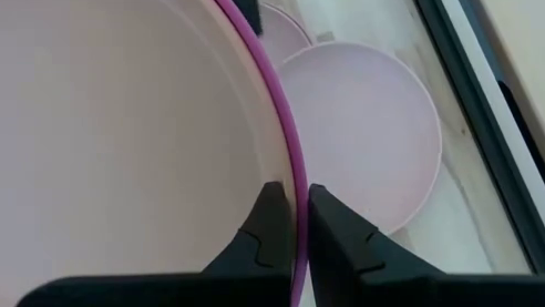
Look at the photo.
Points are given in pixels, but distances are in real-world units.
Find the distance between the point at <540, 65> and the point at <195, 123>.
About 40.7 cm
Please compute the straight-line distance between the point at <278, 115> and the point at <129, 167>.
About 6.8 cm
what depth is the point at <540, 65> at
About 37.5 cm
